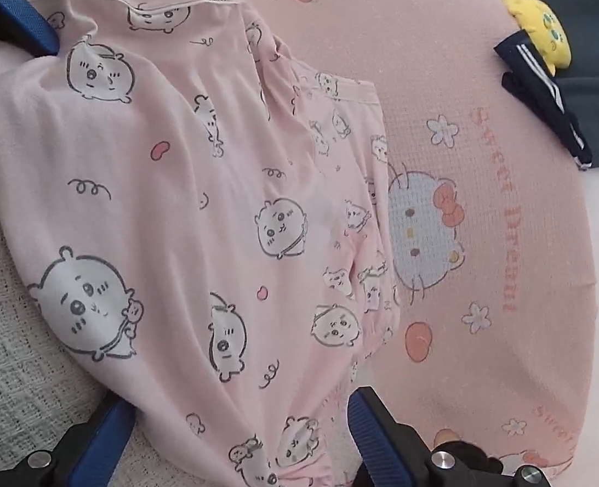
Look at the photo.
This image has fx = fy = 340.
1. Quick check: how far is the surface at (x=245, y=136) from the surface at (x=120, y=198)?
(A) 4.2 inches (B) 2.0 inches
(A) 4.2 inches
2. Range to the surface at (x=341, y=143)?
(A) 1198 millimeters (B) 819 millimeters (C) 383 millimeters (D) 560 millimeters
(C) 383 millimeters
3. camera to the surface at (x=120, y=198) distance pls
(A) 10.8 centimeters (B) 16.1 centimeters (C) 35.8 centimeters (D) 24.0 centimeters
(A) 10.8 centimeters
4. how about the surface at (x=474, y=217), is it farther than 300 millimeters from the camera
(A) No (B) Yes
(B) Yes
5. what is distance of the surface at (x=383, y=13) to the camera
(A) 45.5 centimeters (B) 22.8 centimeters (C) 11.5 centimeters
(A) 45.5 centimeters
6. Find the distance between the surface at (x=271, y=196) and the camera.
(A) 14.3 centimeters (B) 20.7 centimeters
(B) 20.7 centimeters
